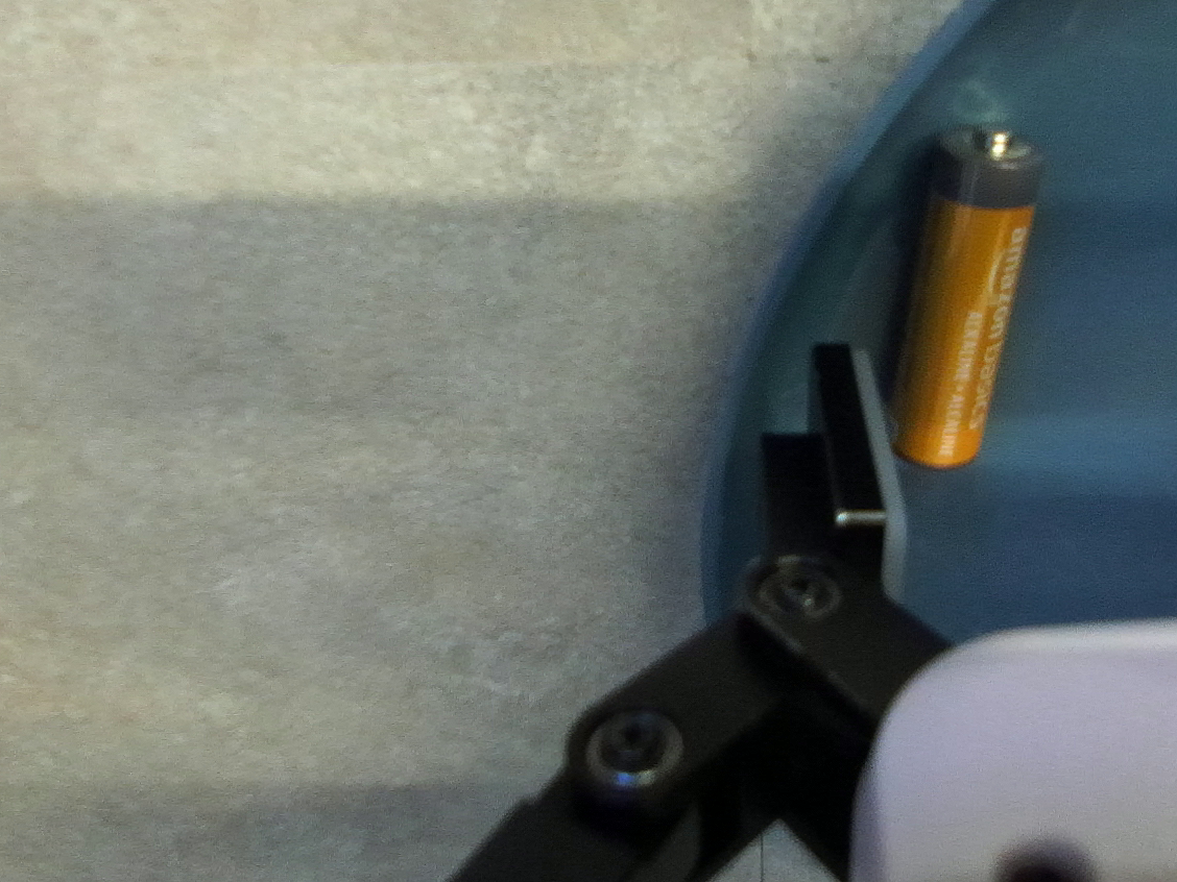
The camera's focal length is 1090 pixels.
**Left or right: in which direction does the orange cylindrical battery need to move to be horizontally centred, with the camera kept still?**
Left

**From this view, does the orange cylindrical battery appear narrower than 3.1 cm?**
Yep

